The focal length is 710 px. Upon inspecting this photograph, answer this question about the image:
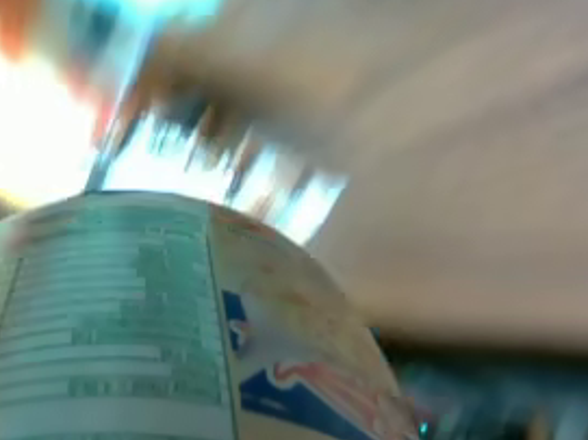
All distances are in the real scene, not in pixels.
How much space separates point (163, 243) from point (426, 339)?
37.5 cm

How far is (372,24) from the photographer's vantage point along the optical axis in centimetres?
17.1

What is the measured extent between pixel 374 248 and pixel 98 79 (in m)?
0.201

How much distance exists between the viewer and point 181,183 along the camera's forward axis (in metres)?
0.215

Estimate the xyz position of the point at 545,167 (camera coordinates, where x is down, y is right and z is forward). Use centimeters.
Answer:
(-1.5, 6.7, 21.4)

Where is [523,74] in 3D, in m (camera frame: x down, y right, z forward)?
(-0.033, 0.051, 0.175)

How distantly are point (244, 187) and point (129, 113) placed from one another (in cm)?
4.1

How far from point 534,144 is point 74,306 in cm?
16.0

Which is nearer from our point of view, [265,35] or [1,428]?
[1,428]

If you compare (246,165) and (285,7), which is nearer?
(285,7)

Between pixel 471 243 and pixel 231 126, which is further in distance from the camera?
pixel 471 243

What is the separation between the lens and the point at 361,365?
0.079 meters

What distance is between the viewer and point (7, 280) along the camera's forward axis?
0.242ft

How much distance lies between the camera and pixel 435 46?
0.173 m

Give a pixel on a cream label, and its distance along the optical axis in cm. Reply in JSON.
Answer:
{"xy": [96, 373], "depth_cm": 6.2}

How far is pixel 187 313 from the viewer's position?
71 mm

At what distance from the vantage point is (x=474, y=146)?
213mm

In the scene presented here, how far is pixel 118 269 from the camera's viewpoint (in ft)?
0.246
